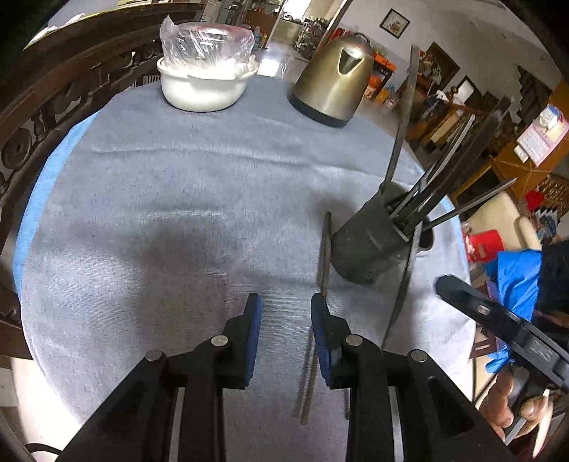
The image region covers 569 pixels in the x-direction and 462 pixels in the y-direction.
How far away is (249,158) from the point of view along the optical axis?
280 mm

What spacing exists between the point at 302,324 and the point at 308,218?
12.8cm

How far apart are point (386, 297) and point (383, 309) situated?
0.72 inches

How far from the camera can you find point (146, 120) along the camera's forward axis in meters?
0.250

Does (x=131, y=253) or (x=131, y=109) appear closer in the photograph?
(x=131, y=253)

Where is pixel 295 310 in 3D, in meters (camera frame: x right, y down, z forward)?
(0.011, 0.063, 0.202)

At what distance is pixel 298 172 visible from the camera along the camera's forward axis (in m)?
0.300

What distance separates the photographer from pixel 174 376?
64 mm

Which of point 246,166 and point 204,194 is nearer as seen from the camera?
point 204,194

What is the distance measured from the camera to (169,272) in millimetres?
175

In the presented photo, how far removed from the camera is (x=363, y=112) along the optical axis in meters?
2.409

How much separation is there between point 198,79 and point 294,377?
378 millimetres

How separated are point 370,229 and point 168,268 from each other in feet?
0.596

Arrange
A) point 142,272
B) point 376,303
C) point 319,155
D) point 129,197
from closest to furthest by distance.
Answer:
point 142,272
point 129,197
point 376,303
point 319,155

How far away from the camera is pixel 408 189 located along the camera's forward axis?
16.47 inches

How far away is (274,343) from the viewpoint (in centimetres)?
18.0

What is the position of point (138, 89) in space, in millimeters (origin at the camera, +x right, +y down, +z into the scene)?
(-289, -308, 280)

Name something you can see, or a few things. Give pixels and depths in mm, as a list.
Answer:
- bronze kettle [331, 82]: 330 mm
- white bowl [205, 85]: 243 mm
- dark metal cup [366, 249]: 187 mm
